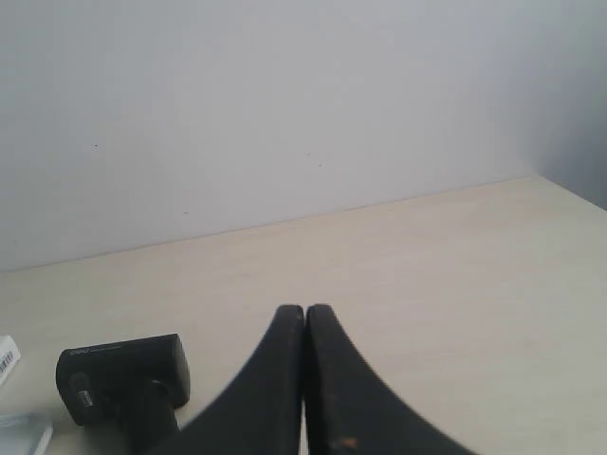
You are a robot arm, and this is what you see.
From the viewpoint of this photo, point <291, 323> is 0.103 m away.
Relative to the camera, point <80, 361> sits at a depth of 0.366 m.
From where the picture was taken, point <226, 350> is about 0.454 m away.
